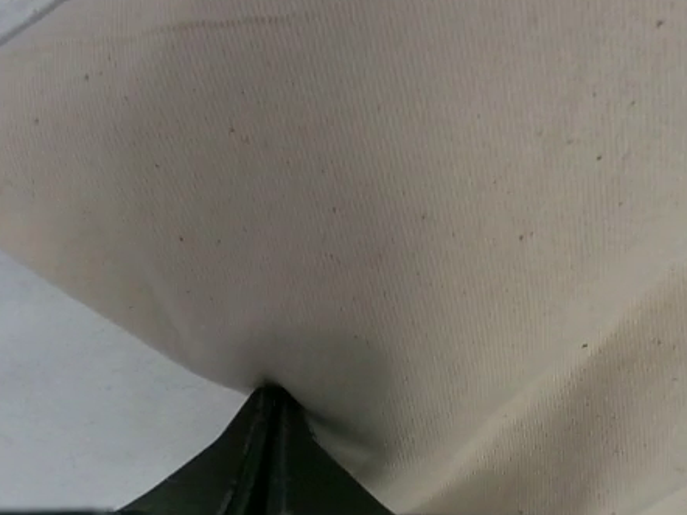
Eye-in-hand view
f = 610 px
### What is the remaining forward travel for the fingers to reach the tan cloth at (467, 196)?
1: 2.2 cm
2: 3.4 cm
2

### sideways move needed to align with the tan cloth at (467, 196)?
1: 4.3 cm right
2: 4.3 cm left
1

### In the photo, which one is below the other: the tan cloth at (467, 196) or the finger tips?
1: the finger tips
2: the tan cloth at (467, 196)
1

